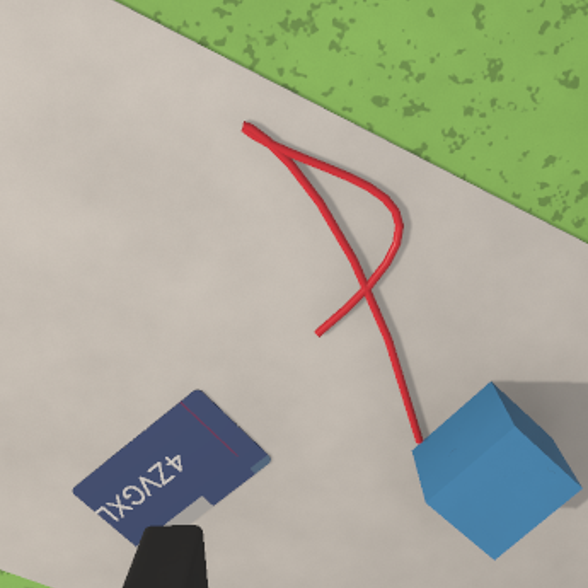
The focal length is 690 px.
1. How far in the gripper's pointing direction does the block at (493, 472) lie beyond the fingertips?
approximately 18.1 centimetres
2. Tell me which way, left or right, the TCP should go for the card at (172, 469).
left
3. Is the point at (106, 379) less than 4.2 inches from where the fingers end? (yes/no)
no
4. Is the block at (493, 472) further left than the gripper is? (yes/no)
no
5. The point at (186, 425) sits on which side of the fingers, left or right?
left
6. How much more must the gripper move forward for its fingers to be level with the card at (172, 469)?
approximately 21.2 centimetres
